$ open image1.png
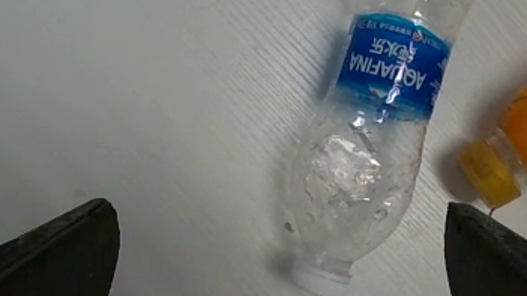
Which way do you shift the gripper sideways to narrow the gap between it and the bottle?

right

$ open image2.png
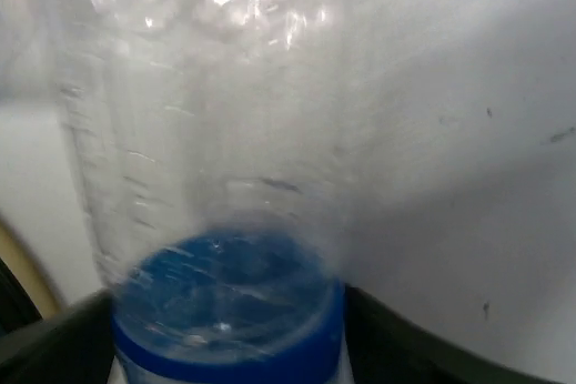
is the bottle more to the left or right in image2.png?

left

